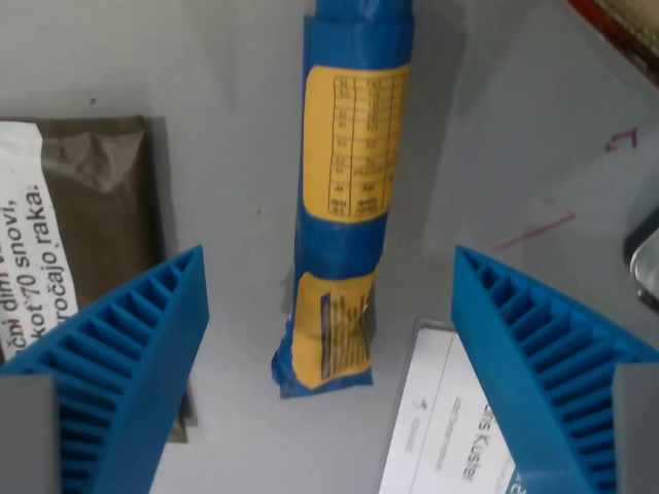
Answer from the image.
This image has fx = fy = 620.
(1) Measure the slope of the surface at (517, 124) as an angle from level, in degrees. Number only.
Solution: 0
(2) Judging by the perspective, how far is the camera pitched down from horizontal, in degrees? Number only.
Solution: 66
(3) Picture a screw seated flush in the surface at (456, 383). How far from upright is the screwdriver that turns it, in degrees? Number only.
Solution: 2
